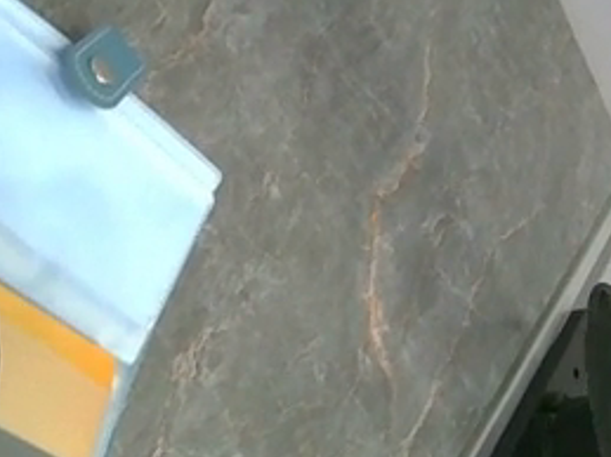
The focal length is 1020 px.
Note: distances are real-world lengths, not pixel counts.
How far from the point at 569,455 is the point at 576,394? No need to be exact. roughly 0.06 m
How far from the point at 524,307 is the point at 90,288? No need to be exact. roughly 0.29 m
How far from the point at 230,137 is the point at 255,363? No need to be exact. roughly 0.08 m
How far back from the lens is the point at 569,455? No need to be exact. roughly 0.47 m
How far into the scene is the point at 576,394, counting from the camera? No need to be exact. roughly 0.53 m
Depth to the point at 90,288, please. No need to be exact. roughly 0.30 m
